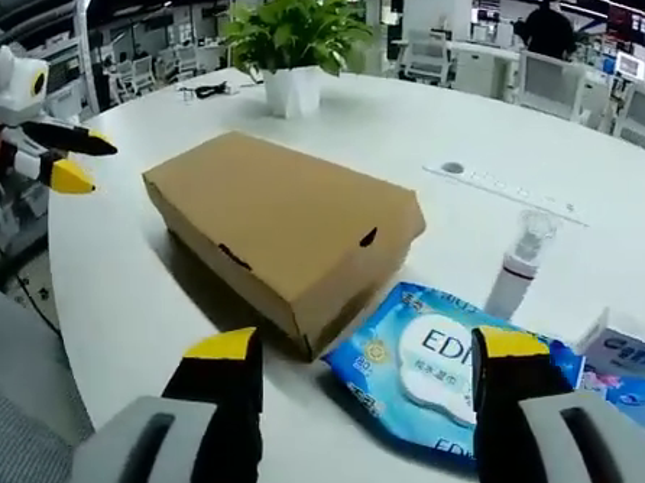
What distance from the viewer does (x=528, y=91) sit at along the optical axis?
57.28 inches

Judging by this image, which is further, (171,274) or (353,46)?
(353,46)

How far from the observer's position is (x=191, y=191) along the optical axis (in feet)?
0.97

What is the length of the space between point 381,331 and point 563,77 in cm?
197.3

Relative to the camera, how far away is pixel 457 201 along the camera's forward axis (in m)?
0.40

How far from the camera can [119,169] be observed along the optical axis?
1.942 feet

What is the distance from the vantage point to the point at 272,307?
0.21m

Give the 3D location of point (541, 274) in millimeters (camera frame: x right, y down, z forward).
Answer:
(242, 46, 278)

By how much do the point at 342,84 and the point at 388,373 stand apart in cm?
102.6

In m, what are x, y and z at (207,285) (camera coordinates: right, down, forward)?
(-0.128, 0.051, 0.322)

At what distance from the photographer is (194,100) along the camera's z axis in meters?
1.03

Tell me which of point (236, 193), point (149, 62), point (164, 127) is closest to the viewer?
point (236, 193)

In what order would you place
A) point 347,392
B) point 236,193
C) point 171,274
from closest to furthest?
1. point 347,392
2. point 236,193
3. point 171,274

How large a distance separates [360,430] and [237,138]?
1.202 ft

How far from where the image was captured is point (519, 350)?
3.13 inches

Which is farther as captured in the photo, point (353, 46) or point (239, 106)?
point (239, 106)

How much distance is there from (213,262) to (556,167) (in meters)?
0.60

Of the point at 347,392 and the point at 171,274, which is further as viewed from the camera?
the point at 171,274

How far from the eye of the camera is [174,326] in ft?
0.92

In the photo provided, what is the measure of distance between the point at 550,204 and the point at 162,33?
756.8 centimetres

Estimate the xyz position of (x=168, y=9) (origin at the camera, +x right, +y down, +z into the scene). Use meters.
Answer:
(-3.746, -4.915, 4.716)

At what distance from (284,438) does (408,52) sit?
359.5 cm

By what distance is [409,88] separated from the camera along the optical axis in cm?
91.0
